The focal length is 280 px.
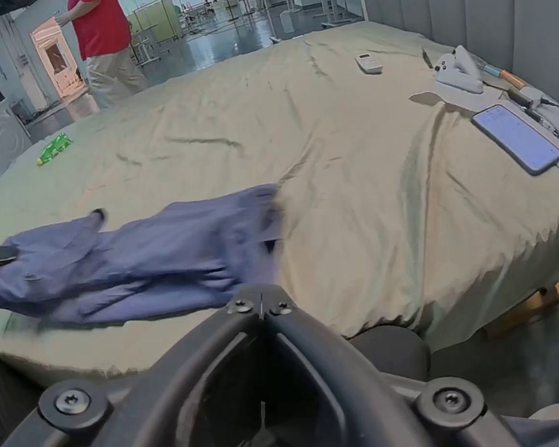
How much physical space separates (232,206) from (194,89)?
672 mm

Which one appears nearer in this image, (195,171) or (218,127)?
(195,171)

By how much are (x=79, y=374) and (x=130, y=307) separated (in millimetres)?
118

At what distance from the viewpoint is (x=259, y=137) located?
49.5cm

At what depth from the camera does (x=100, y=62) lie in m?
1.29

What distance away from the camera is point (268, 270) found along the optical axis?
0.29 meters

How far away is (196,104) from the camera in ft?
2.31

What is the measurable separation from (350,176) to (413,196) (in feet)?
0.31

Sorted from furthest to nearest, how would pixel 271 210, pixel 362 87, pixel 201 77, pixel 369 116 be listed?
pixel 201 77 > pixel 362 87 > pixel 369 116 > pixel 271 210

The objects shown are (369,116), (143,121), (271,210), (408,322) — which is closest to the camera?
(408,322)

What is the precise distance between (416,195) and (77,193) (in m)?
0.67

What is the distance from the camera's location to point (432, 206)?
0.985 ft

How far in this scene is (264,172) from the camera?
0.42 metres

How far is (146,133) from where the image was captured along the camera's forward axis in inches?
25.67

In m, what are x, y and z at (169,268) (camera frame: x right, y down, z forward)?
(-0.123, 0.054, 0.294)

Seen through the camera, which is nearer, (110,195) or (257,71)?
(110,195)

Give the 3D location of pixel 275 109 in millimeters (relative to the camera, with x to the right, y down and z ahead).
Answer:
(-6, -242, 554)

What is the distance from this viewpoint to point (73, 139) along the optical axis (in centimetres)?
87.1

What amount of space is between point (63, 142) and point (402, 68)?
1.19m

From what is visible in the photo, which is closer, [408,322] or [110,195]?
[408,322]

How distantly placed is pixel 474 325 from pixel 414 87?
461mm

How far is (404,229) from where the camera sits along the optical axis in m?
0.29

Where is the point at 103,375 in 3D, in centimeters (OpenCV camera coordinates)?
(-19.4, 18.6, 24.8)
